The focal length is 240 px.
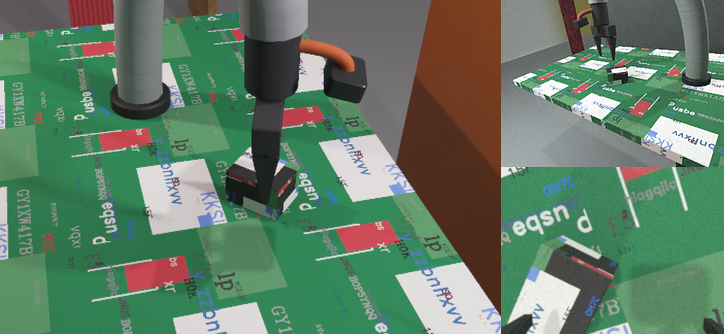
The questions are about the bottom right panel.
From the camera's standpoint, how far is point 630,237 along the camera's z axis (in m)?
0.22

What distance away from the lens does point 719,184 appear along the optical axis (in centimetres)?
19.7

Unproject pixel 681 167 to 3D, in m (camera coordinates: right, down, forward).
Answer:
(0.059, -0.071, 0.199)

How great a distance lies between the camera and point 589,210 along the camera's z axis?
0.708 feet

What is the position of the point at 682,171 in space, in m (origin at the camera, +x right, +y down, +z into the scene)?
(0.060, -0.068, 0.199)

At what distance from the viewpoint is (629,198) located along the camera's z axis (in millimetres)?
209

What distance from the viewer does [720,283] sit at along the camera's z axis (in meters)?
0.21

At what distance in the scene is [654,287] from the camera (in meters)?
0.22

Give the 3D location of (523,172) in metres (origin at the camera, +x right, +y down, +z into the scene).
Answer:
(-0.078, -0.069, 0.217)

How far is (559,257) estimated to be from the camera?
176mm

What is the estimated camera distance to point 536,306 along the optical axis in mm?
186

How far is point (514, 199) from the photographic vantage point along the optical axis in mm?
223
